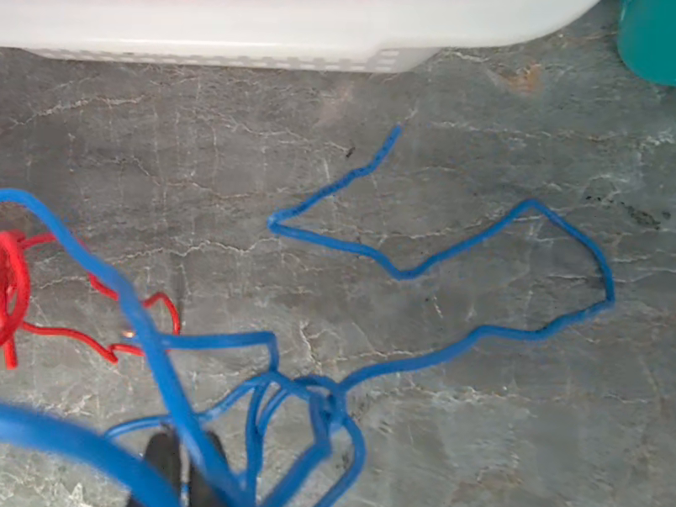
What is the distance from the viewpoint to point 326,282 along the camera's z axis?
0.248 m

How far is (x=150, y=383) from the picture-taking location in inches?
9.41

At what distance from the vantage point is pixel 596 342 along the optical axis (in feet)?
0.813

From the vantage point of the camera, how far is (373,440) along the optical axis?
0.786 ft

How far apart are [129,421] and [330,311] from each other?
0.093 metres

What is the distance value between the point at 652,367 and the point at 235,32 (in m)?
0.187

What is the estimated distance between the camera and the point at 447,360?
24.5 cm

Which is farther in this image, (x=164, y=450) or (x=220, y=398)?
(x=220, y=398)

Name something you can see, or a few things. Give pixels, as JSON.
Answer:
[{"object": "blue cable", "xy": [456, 347]}]

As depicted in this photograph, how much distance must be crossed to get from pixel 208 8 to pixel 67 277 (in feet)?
0.485

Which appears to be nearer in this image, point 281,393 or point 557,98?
point 281,393

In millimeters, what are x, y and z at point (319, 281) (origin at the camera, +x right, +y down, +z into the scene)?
(-9, 10, 247)

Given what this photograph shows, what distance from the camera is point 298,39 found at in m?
0.151

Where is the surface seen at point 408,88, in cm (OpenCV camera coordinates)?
(3.0, -6.9, 26.1)

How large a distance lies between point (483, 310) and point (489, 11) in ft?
0.403

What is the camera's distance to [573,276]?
0.823ft

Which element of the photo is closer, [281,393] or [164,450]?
[164,450]

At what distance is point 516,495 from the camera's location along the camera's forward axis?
24.0 centimetres
